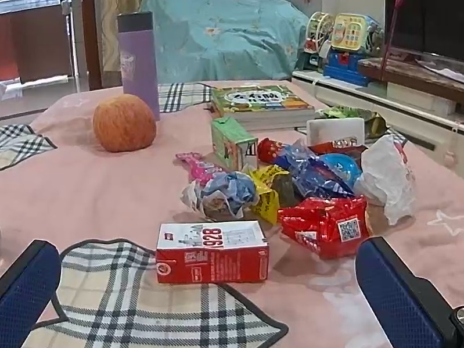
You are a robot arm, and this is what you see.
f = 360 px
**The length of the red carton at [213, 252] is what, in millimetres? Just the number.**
86

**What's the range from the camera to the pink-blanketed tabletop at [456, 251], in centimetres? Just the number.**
26.4

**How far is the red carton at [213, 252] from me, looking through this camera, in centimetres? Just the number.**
25.8

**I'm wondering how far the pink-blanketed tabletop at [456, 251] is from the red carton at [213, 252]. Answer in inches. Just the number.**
9.0

